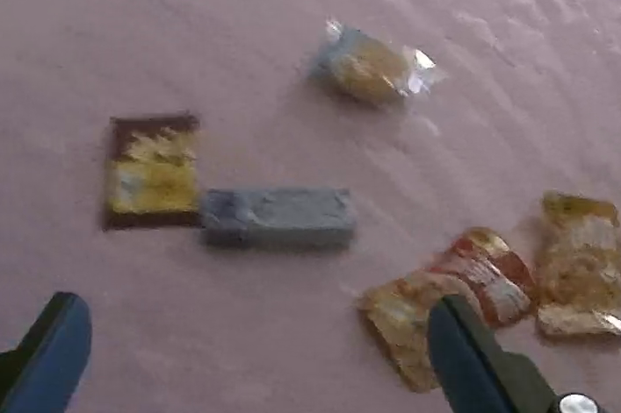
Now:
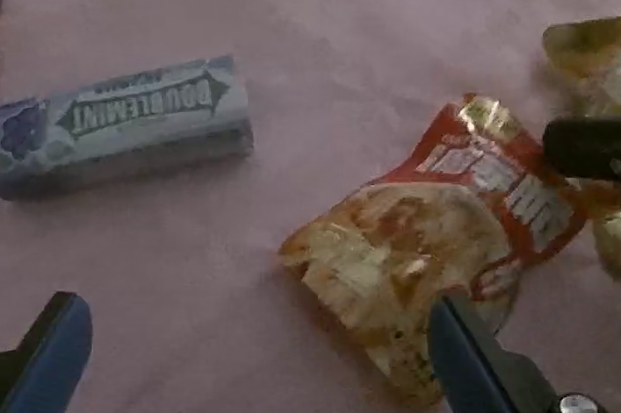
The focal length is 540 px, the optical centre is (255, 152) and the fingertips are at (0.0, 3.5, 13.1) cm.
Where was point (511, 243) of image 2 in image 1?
[484, 313]
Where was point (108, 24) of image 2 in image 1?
[273, 153]
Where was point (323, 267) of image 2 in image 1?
[380, 311]
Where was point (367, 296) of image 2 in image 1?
[399, 328]
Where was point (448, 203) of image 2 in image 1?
[451, 286]
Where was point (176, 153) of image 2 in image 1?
[315, 236]
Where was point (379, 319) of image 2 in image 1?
[404, 341]
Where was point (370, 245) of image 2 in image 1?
[405, 302]
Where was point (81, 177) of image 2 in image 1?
[258, 239]
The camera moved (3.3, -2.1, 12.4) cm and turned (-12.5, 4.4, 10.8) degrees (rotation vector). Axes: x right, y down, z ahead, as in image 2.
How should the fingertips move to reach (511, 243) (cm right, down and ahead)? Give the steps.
Match in image 1: (484, 313)
Lens distortion: too large to triangulate
Depth ≈ 13.8 cm
Right of the camera ≈ 7.2 cm
Down from the camera ≈ 2.5 cm
From the fingertips = (right, down, depth) - fingertips = (7.2, 2.5, 13.8) - (0.0, 3.5, 13.1) = (7.2, -1.0, 0.7) cm
Between the fingers? no
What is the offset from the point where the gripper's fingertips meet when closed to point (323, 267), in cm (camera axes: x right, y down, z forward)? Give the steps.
Match in image 1: (380, 311)
Lens distortion: too large to triangulate
Depth ≈ 13.8 cm
Right of the camera = (x - centre x) × depth / focal length = (323 - 255) × 13.8 / 540 = 1.7 cm
Down from the camera = (y - centre y) × depth / focal length = (267 - 152) × 13.8 / 540 = 2.9 cm
From the fingertips = (right, down, depth) - fingertips = (1.7, 2.9, 13.8) - (0.0, 3.5, 13.1) = (1.7, -0.6, 0.7) cm
Between the fingers? maybe
